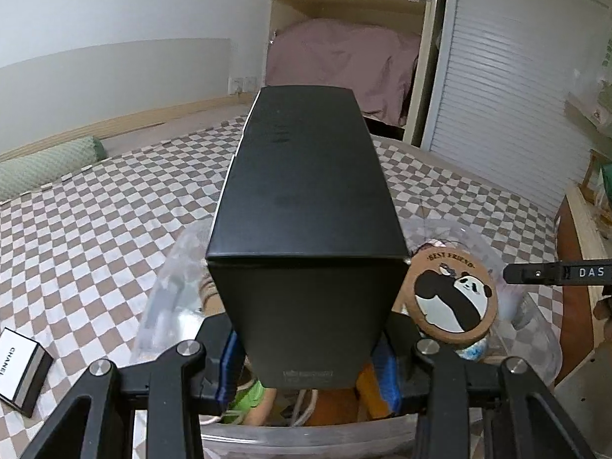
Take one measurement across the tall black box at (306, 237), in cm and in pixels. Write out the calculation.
Physical size ≈ 4.3 cm
Edge pixels: (209, 268), (394, 210)
Size in pixels = sqrt((394 - 209)^2 + (268 - 210)^2) = 194 px
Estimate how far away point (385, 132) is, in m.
1.30
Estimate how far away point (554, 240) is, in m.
0.68
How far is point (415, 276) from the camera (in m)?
0.25
